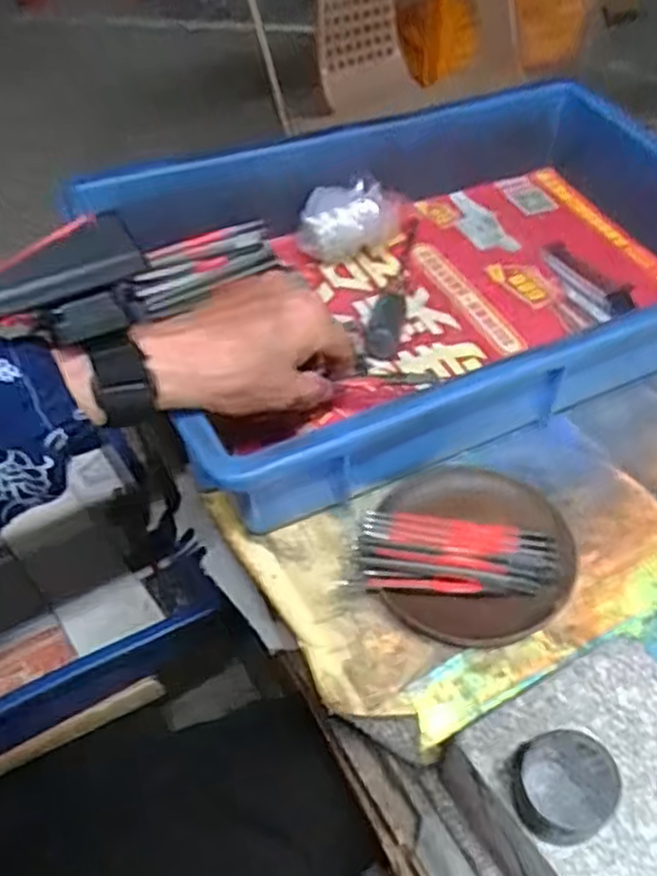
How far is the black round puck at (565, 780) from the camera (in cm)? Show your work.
Edge pixels: (565, 729), (565, 846)
True span ≈ 4.4 cm
Apparent span = 846 − 729 = 117 px
Focal length ≈ 750 px
Depth = focal length × true span / apparent span = 750 × 4.4 / 117 = 28.2 cm
